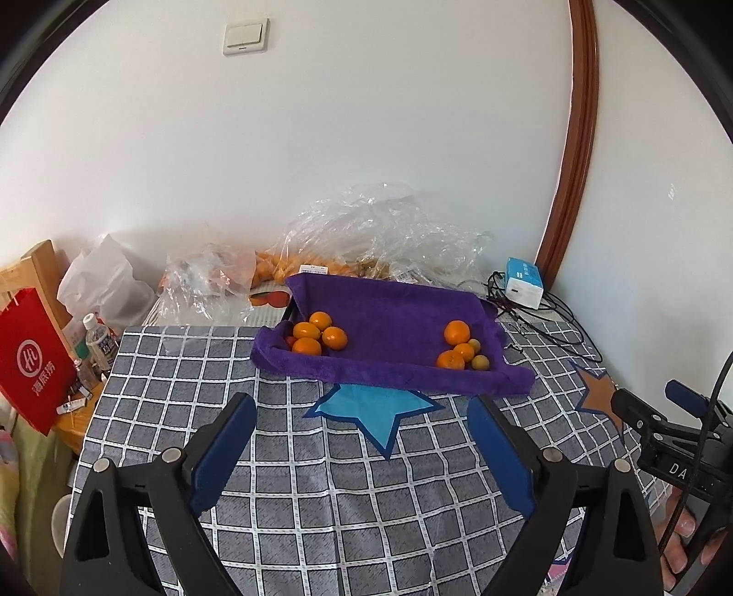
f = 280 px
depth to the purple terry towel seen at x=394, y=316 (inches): 19.0
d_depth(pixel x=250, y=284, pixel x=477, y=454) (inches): 6.0
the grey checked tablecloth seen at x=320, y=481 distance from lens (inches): 9.8
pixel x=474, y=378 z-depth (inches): 13.8
